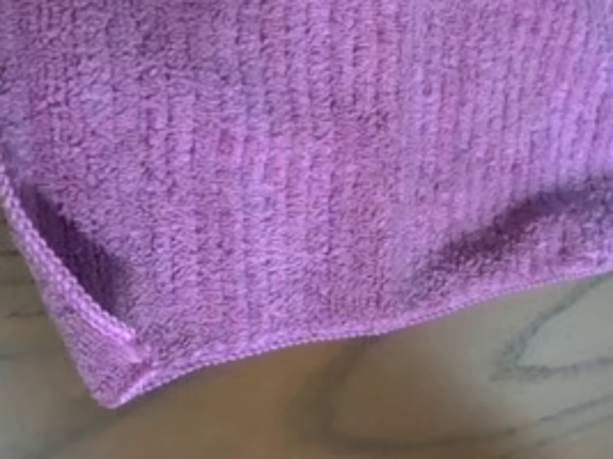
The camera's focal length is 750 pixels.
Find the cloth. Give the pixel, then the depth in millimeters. (x=347, y=83), 216 mm
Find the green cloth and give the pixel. Not in frame.
